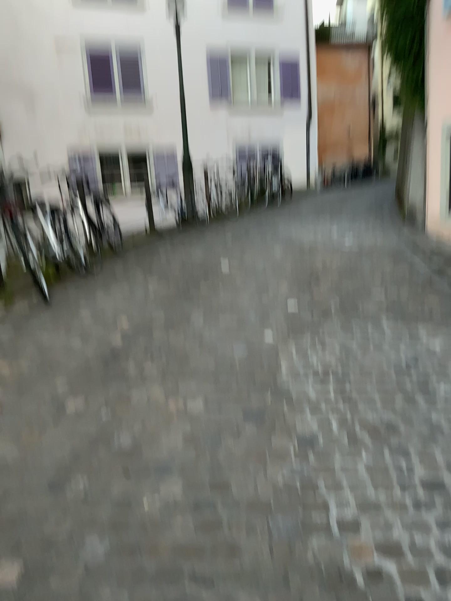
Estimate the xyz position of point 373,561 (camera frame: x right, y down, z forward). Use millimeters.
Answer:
(471, 845, 1580)

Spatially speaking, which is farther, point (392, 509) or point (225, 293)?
point (225, 293)

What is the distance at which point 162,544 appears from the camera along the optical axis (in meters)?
1.68

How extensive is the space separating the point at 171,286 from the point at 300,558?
3.31 meters

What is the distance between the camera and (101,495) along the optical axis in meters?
1.93

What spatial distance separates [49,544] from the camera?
1700 millimetres

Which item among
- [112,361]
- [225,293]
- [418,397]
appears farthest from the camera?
[225,293]

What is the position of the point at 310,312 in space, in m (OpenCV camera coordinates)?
(0.67, 0.14, 3.90)

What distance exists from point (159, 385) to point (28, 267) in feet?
6.99

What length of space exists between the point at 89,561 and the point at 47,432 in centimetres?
89

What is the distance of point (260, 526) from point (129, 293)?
10.0ft

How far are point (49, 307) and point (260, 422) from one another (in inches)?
97.7

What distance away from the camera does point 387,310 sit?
389 centimetres

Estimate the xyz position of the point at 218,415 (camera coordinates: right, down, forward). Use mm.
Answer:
(-30, 605, 2486)

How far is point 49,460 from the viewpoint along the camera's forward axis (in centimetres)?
216

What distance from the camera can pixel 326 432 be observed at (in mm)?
2291

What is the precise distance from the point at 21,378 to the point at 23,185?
6.70 feet

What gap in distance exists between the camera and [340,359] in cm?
306

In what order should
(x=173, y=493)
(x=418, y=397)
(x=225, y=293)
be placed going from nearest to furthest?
(x=173, y=493), (x=418, y=397), (x=225, y=293)

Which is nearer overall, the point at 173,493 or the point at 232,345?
the point at 173,493

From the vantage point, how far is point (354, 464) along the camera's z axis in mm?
2041

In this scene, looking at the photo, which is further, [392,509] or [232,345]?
[232,345]

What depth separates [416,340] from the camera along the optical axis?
3.31 meters
